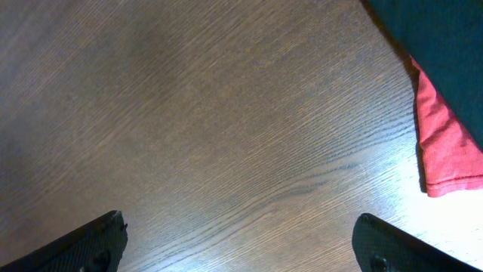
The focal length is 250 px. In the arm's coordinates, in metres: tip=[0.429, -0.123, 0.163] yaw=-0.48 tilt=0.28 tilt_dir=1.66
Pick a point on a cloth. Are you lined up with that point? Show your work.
Cloth: pixel (435, 26)
Where the gripper would land: (264, 138)
Error right in the picture ≈ 0.139 m
Error up in the picture ≈ 0.103 m
Picture right, in the arm's axes = (cos(yaw), sin(yaw)) = (cos(-0.48), sin(-0.48)) = (0.887, -0.462)
Picture up, in the arm's axes = (-sin(yaw), cos(yaw)) = (0.462, 0.887)
Move = error right · picture right + error up · picture up = 0.139 · (0.887, -0.462) + 0.103 · (0.462, 0.887) = (0.171, 0.027) m
Goal = tip + move = (0.429, -0.123) + (0.171, 0.027) = (0.600, -0.096) m
Distance to move = √(0.171² + 0.027²) = 0.173 m
Lined up (within 0.02 m)? 0.173 ≥ 0.02, so no
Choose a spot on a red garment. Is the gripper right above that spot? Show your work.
Red garment: pixel (451, 152)
Where the gripper would land: (264, 138)
Error right in the picture ≈ 0.174 m
Error up in the picture ≈ -0.005 m
Picture right, in the arm's axes = (cos(yaw), sin(yaw)) = (cos(-0.48), sin(-0.48)) = (0.887, -0.462)
Picture up, in the arm's axes = (-sin(yaw), cos(yaw)) = (0.462, 0.887)
Move = error right · picture right + error up · picture up = 0.174 · (0.887, -0.462) + (-0.005) · (0.462, 0.887) = (0.152, -0.085) m
Goal = tip + move = (0.429, -0.123) + (0.152, -0.085) = (0.581, -0.208) m
Distance to move = √(0.152² + (-0.085)²) = 0.174 m
Lined up (within 0.02 m)? 0.174 ≥ 0.02, so no
